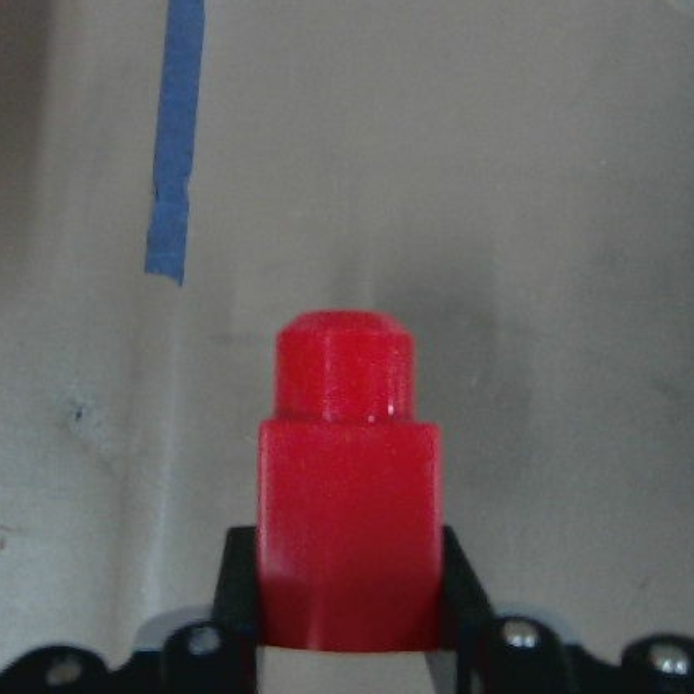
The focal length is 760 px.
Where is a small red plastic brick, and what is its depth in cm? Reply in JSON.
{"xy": [347, 459], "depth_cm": 13.3}
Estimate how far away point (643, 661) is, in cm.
10.5
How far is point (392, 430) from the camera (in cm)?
13.4
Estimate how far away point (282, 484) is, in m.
0.13
